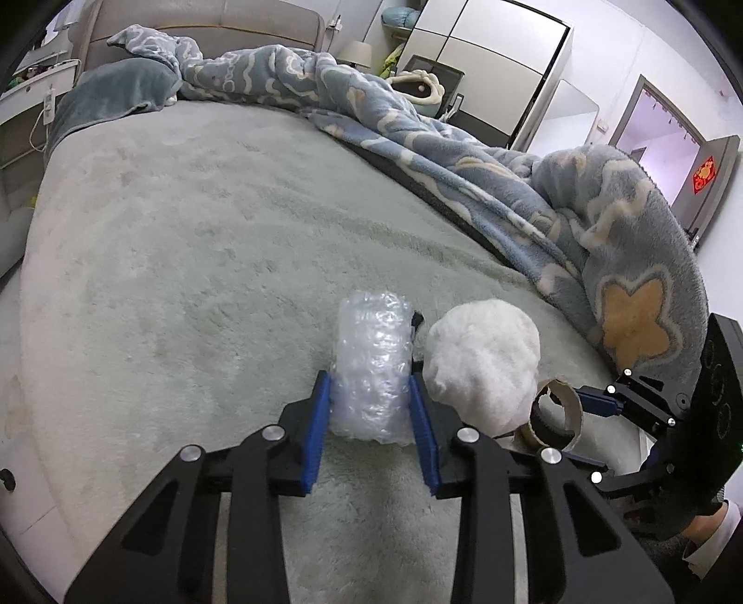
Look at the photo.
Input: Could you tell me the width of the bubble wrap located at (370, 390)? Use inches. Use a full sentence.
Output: For the bubble wrap located at (370, 390), the width is 1.3 inches.
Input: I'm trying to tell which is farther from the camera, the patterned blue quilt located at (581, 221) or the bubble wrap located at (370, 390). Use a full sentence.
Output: Between the bubble wrap located at (370, 390) and the patterned blue quilt located at (581, 221), the one that lies farther from the camera is the patterned blue quilt.
